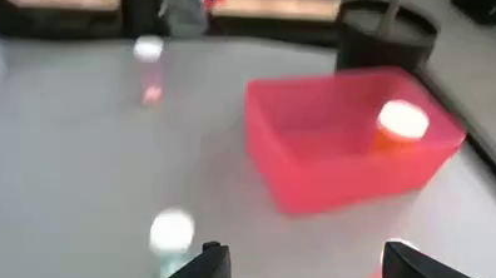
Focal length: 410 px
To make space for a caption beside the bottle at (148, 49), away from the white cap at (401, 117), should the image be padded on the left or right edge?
Left.

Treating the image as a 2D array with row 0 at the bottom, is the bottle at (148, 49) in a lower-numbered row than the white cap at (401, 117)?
No.

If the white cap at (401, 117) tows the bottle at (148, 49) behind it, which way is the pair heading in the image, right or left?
Right.

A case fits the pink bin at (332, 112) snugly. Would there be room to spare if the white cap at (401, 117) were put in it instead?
Yes.

